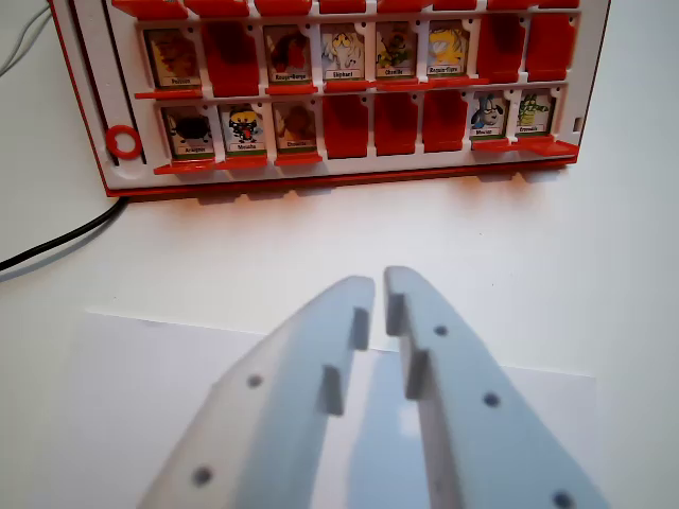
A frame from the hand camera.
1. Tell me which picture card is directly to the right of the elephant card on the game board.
The gorilla card is directly to the right of the elephant card.
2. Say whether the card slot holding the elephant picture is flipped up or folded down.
flipped up
3. Compute the norm of the vector from pixel <232, 232> to the pale sheet at pixel <116, 382>. Answer in centimetres.
10 cm
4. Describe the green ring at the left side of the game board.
The ring at the left side of the game board is red, not green.
5. Depth of the white table at pixel <594, 233> from the viewer, in centimetres?
24 cm
